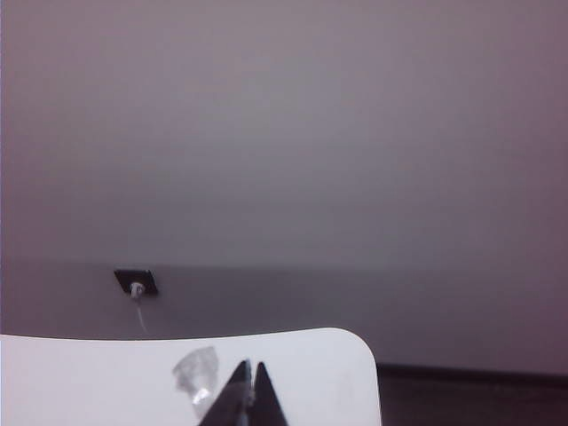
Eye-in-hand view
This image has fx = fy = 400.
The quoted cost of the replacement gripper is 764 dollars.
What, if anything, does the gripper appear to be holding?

Nothing clearly visible.

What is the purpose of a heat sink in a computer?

A heat sink draws heat away from components such as the processor to prevent them from overheating.

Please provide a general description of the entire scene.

A white table with a rounded corner stands before a plain greyish-purple wall, with the dark tips of a gripper visible at the bottom edge. A small, pale translucent item is near the gripper, and a dark socket with something pale plugged into it is mounted on the wall at the left.

What's the depth of the table at (90, 374) in this frame?

roughly 0.468 m

depth check: the point at (328, 330) beyond the socket at (136, 282)?

no

What's the length of the vector from the point at (34, 196) to the table at (90, 374)?

roughly 0.522 m

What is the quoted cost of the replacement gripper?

The quoted cost of the replacement gripper is 764 dollars.

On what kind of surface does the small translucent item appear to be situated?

It appears to be on a smooth white tabletop.

